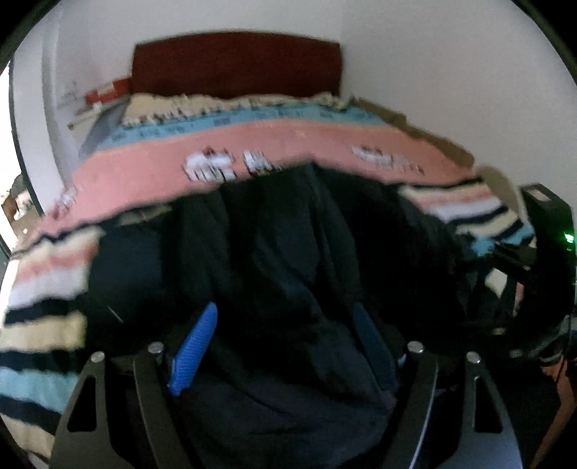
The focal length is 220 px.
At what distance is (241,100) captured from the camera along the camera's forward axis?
115.1cm

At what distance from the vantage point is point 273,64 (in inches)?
43.83

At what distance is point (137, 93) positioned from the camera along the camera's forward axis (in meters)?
0.912

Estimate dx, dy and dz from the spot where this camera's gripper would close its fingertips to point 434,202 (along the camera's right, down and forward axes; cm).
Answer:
(39.2, -14.1, 34.9)

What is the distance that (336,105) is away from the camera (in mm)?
1179

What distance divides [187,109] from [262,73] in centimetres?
56.0

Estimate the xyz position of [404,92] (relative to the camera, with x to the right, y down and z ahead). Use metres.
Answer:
(0.663, -0.839, 0.882)

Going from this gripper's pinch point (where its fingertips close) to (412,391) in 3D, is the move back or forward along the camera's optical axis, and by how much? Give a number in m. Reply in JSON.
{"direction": "back", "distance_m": 0.081}

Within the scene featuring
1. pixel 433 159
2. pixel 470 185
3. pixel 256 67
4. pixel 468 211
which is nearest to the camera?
pixel 468 211

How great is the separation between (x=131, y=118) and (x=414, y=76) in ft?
5.124

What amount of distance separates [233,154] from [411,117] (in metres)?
0.996

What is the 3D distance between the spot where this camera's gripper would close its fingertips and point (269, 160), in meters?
0.497

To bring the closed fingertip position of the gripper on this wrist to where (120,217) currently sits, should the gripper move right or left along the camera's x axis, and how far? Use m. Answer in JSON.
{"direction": "left", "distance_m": 0.291}

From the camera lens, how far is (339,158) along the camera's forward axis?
0.622 meters

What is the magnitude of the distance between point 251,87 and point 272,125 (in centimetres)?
66.1

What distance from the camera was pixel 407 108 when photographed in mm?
912

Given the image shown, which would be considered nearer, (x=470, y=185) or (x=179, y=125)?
(x=470, y=185)

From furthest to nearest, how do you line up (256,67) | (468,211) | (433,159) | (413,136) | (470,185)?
(256,67) > (413,136) > (433,159) > (470,185) > (468,211)

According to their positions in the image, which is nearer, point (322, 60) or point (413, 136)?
point (413, 136)

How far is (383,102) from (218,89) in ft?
3.395

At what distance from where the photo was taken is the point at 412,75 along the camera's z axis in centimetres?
78.1

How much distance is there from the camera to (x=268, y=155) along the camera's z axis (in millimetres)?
579

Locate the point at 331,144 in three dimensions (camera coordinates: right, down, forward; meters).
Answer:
(0.161, -0.348, 0.712)

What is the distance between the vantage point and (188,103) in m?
1.017

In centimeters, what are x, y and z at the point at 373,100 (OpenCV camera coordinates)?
(57.3, -92.9, 113.4)

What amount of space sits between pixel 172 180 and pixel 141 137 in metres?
0.554
